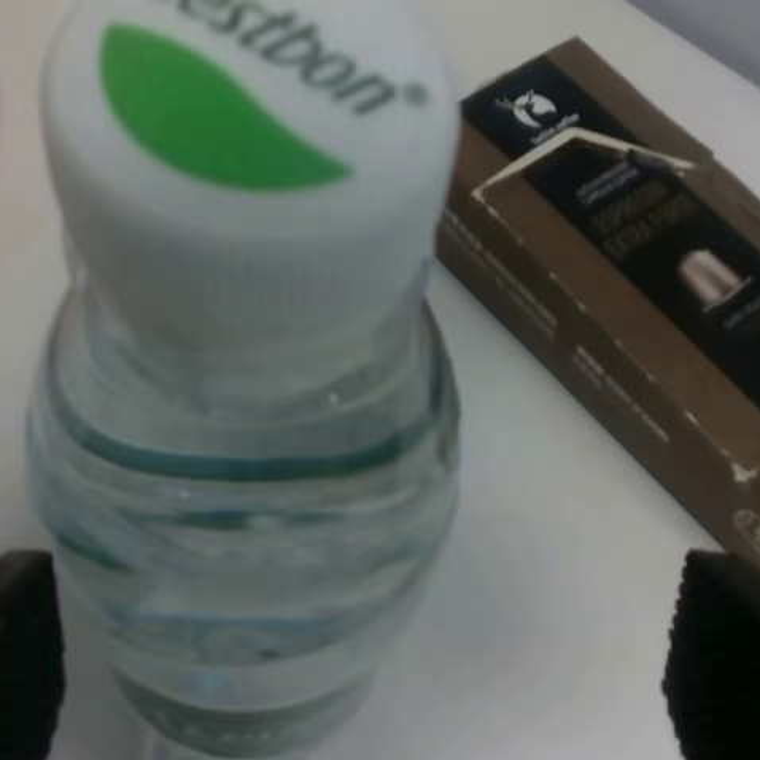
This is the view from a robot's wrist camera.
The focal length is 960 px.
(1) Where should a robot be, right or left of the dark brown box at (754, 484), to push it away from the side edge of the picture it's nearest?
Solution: right
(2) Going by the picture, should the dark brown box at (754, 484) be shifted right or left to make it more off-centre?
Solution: right
